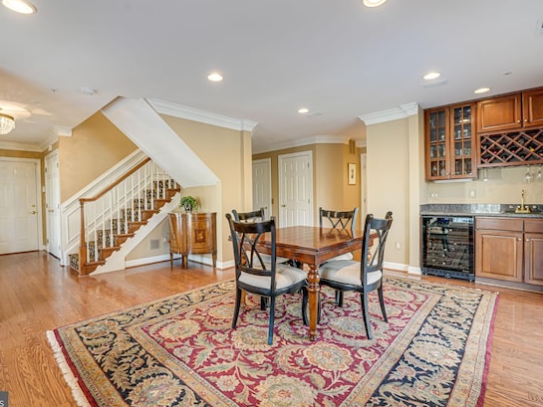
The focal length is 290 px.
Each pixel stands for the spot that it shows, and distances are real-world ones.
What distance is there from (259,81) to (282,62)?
1.63 feet

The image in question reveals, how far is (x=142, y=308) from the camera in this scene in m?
2.83

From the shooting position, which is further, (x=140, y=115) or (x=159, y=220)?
(x=159, y=220)

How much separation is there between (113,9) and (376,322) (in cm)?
315

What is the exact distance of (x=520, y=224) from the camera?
349 centimetres

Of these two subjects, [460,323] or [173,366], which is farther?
[460,323]

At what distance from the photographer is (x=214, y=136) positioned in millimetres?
4530

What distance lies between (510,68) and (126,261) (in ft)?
18.3

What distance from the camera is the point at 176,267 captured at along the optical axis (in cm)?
466

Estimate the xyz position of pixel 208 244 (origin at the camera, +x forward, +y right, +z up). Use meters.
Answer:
(4.52, -1.01, -0.65)

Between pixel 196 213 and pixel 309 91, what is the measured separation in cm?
245

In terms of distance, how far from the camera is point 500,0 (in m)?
1.96

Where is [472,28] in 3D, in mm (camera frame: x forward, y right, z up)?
(2281, 1550, 1358)

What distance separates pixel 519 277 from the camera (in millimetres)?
3511

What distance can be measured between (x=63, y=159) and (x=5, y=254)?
2744mm

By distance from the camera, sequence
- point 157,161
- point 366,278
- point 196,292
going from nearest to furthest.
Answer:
point 366,278 → point 196,292 → point 157,161

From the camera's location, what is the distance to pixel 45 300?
3094mm

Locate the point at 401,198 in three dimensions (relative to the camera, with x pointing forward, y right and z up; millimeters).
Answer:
(4362, 1918, 76)

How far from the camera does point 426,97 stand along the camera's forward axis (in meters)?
3.80

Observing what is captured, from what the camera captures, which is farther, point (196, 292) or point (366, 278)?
point (196, 292)

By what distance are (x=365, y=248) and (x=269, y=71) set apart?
6.47 feet

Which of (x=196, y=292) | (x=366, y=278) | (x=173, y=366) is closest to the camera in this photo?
(x=173, y=366)

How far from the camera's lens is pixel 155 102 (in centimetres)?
368
